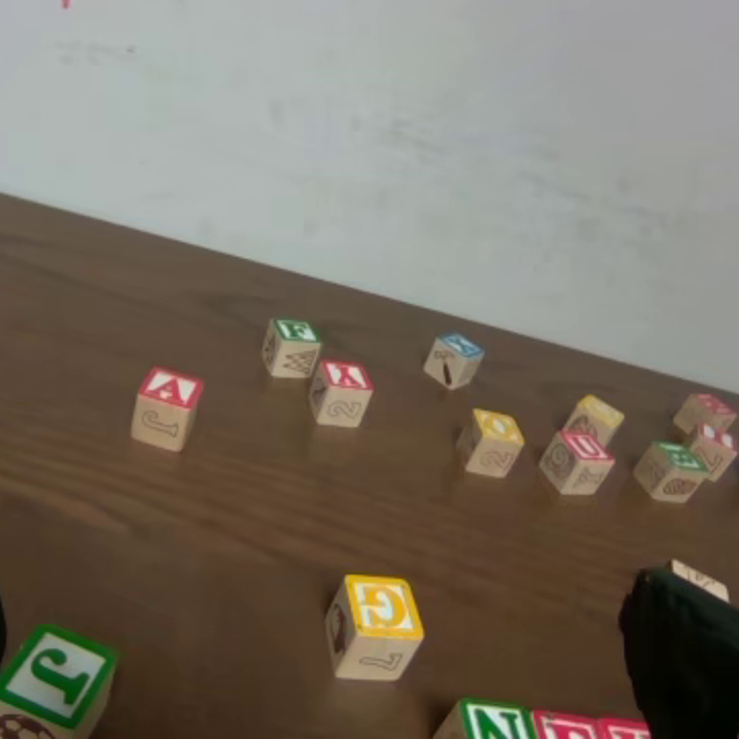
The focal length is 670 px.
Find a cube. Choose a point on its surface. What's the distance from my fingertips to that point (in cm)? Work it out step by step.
Where the fingertips would meet: pixel (301, 607), depth ≈ 9.5 cm
Cube: pixel (374, 625), depth ≈ 27.2 cm
Forward = object depth - fingertip depth = 27.2 - 9.5 = 17.7 cm
Right of the fingertips ≈ 2.8 cm
Down from the fingertips ≈ 7.0 cm
Distance = √(forward² + right² + down²) = √(17.7² + 2.8² + 7.0²) = 19.2 cm
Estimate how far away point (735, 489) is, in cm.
51.7
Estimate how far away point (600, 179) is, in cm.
58.1
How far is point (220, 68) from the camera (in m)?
0.539
